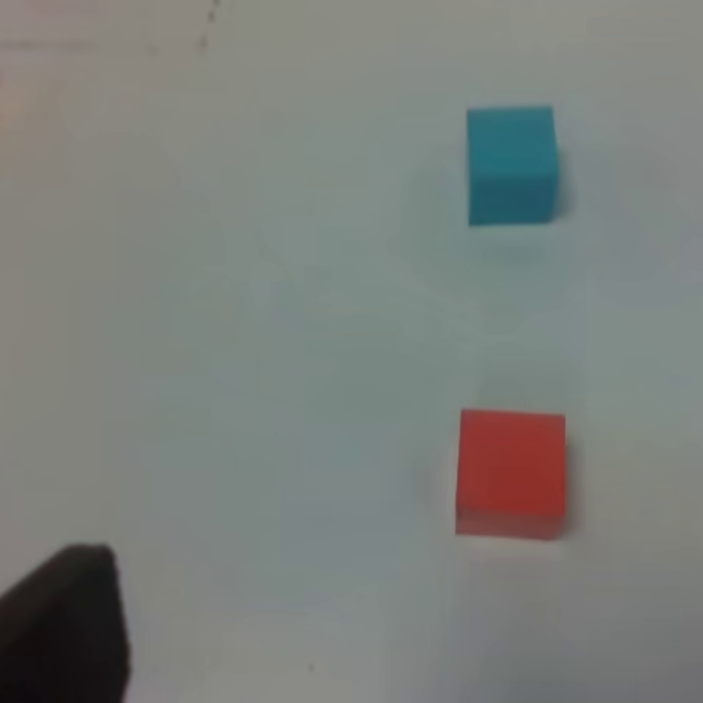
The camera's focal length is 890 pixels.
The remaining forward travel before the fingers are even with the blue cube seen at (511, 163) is 0.297 meters.
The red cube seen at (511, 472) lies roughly 0.205 meters from the fingertips.
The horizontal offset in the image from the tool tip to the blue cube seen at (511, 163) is 0.055 meters to the right.
